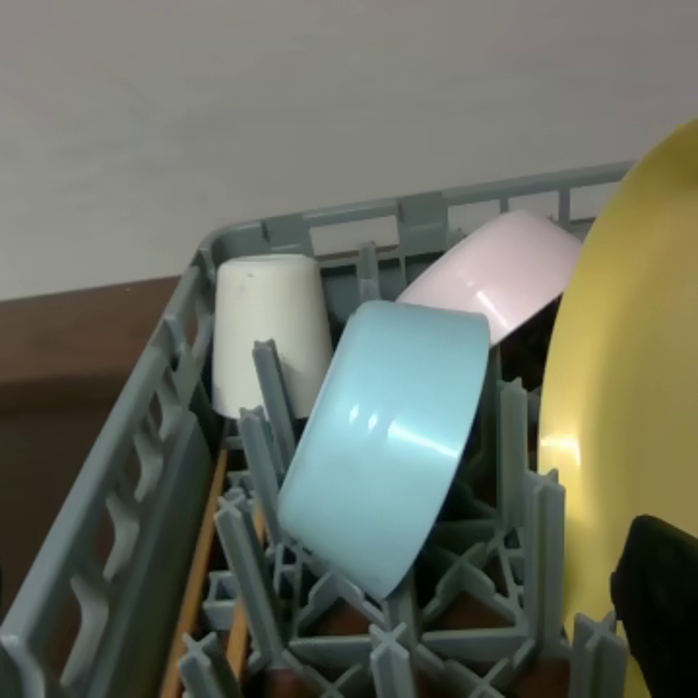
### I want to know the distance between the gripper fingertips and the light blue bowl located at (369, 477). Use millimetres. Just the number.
113

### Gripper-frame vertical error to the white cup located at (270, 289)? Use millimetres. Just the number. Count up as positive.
-39

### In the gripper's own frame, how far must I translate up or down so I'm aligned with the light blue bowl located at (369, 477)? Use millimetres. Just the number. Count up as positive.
-53

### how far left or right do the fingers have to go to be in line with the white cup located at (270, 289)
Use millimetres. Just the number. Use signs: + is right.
-15

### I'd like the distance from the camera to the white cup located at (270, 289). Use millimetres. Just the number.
330

